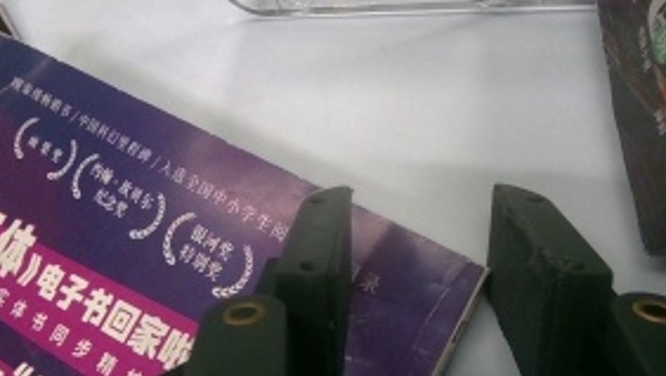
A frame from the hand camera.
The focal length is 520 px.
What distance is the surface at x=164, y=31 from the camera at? ~18.6 centimeters.
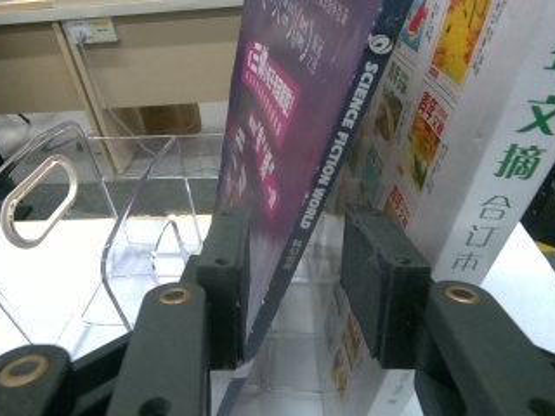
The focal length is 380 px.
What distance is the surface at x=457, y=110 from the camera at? ~10.3 centimeters.
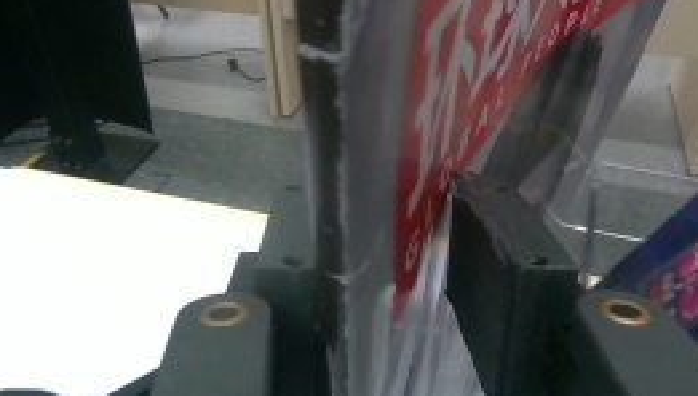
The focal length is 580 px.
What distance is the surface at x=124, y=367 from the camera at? ~33.3 centimeters.
